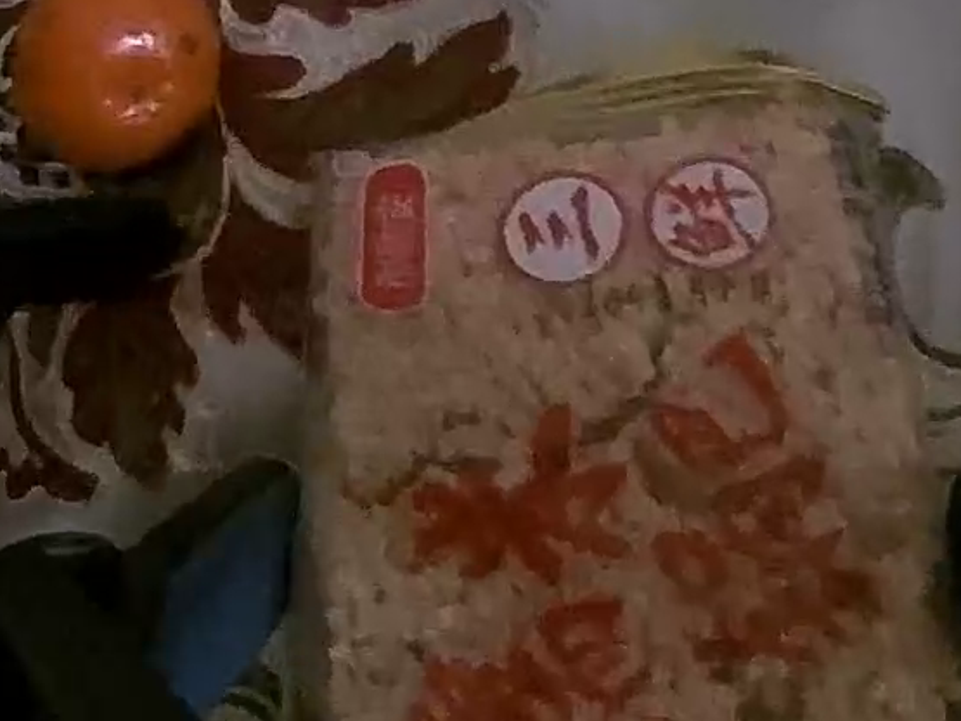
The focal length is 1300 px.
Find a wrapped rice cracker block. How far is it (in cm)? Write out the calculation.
Location: (632, 505)
Edge pixels: (305, 497), (928, 430)
Size in the image = √((928 − 305)² + (497 − 430)²) = 627 px
Actual size ≈ 6.5 cm
Distance = focal length × actual size / size in the image = 1300 × 6.5 / 627 = 13.5 cm
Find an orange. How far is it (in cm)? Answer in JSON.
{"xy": [113, 87], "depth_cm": 18.8}
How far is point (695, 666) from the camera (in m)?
0.117
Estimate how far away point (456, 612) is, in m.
0.121
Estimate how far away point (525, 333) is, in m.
0.140
